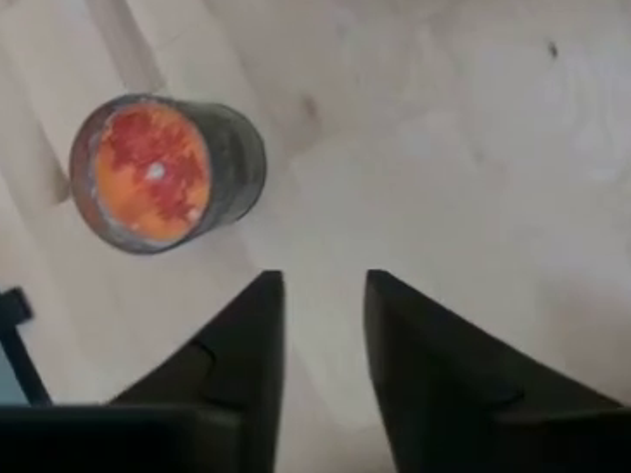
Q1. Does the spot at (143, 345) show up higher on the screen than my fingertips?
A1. No.

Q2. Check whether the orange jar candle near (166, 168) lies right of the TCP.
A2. No.

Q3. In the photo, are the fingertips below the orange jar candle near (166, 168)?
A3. Yes.

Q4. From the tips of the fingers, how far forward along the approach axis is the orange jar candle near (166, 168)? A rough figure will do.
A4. 16 centimetres.

